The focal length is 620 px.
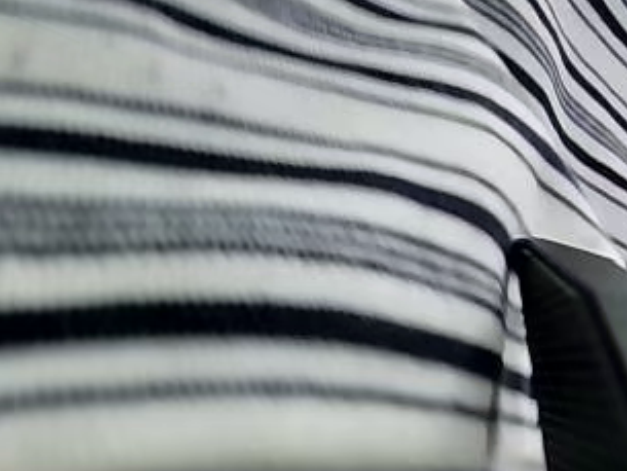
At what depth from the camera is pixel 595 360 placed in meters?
0.063

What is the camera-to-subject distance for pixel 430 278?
0.271 ft

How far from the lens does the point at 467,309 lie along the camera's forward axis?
0.085 m

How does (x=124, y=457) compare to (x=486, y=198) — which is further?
(x=486, y=198)

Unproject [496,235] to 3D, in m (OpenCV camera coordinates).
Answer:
(0.028, 0.000, 0.091)

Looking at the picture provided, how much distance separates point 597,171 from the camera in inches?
5.61

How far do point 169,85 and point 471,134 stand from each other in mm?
45

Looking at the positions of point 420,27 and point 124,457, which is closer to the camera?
point 124,457

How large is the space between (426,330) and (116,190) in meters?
0.042

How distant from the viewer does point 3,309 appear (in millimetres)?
70

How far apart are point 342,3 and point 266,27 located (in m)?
0.013

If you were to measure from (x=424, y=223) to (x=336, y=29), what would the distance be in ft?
0.097

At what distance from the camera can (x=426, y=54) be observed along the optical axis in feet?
0.310

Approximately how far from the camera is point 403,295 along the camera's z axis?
0.264 ft

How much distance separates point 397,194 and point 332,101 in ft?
0.050

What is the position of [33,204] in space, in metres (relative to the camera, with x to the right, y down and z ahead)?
(-0.030, -0.003, 0.072)

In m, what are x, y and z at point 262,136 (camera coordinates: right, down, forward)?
(-0.006, -0.012, 0.078)

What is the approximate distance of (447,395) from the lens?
0.276 feet

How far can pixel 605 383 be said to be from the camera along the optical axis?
0.201 ft
